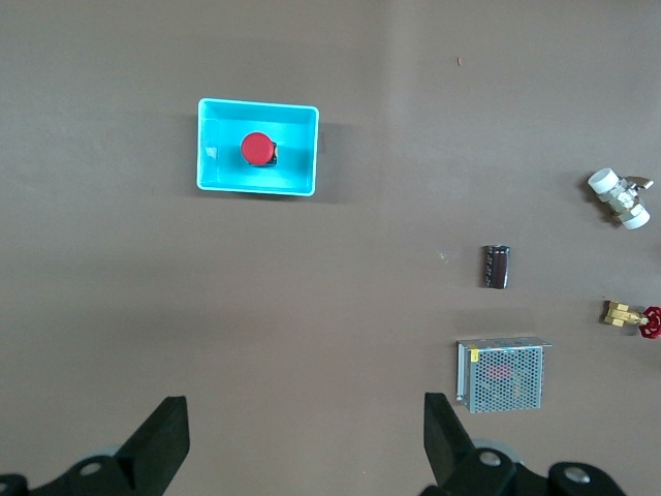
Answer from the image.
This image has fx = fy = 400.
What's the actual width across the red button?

1.7 in

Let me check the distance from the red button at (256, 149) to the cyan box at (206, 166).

3.1 in

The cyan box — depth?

20.0 in

